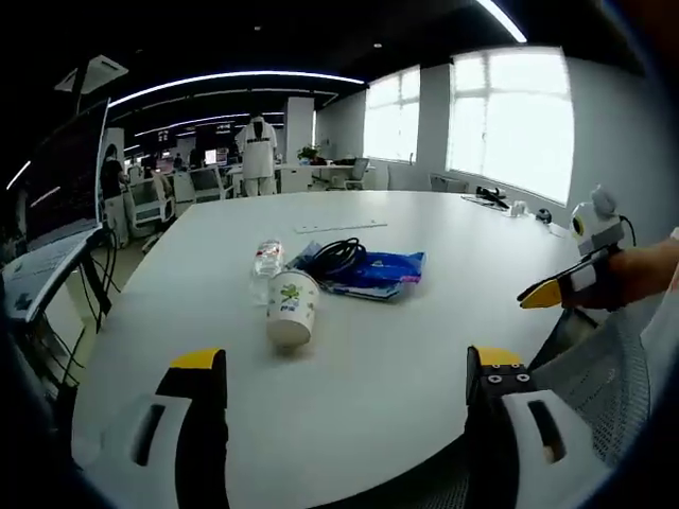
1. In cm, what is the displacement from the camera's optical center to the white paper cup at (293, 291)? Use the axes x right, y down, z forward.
(-6.3, 4.6, 25.9)
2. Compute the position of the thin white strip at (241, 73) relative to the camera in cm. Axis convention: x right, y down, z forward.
(-194.5, -331.4, 281.1)
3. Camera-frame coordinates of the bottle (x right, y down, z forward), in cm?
(-12.2, 2.1, 33.5)
